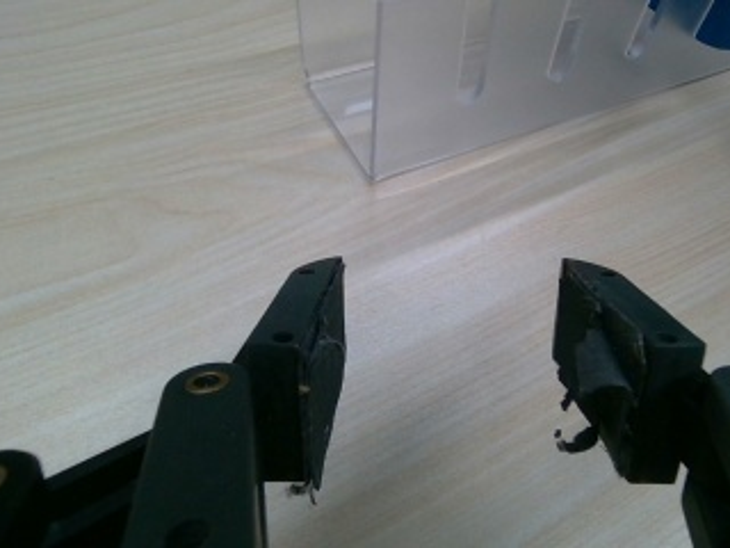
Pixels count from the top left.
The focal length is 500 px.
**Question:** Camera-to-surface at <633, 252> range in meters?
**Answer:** 0.170 m

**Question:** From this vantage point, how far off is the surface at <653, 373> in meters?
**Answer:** 0.069 m

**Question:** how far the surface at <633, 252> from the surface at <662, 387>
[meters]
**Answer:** 0.116 m

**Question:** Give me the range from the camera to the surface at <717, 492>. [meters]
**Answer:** 0.061 m

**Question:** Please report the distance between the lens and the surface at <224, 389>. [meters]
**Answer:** 0.069 m

